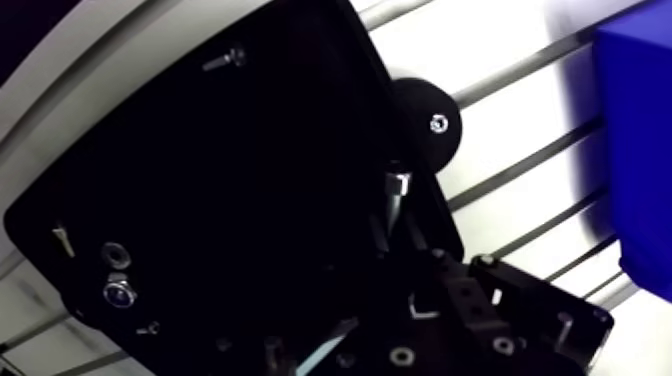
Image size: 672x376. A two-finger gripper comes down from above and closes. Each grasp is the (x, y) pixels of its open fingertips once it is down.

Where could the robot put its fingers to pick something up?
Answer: [[90, 270], [153, 302]]

